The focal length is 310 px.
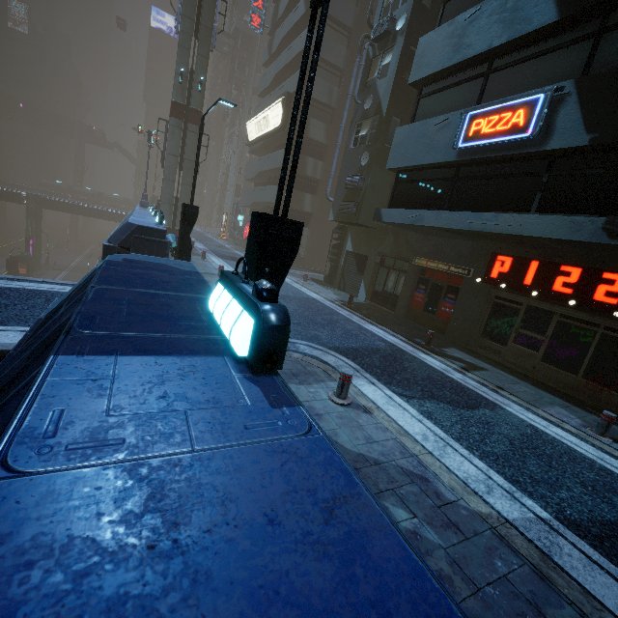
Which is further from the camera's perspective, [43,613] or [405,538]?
[405,538]

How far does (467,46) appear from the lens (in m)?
9.41

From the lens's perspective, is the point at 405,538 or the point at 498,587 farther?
the point at 498,587

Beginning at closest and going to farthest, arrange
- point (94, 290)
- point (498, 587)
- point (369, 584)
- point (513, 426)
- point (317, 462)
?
1. point (369, 584)
2. point (317, 462)
3. point (94, 290)
4. point (498, 587)
5. point (513, 426)

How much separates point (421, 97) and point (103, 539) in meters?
14.1

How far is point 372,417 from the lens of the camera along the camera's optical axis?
5.61m

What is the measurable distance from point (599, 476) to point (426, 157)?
9.57 metres

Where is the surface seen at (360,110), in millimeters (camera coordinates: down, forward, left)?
(-10586, 16484, -2756)

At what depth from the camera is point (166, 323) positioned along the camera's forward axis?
2.37 m

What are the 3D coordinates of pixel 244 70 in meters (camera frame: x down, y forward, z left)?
(-38.47, 49.94, 10.38)

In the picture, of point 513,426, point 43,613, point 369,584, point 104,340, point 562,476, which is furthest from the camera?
point 513,426

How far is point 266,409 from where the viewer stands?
1559 mm

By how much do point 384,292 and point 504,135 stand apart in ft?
30.1

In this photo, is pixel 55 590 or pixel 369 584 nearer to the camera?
pixel 55 590

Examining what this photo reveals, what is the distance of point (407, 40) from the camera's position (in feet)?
46.4

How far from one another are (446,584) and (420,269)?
12732 millimetres

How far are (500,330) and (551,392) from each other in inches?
105

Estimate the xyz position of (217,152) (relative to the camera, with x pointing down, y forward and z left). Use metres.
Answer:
(-32.63, 64.25, 18.97)

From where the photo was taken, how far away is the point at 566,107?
278 inches

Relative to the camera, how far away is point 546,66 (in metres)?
7.82

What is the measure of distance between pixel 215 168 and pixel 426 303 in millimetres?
62551

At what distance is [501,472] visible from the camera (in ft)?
16.0

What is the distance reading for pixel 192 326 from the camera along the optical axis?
243 cm
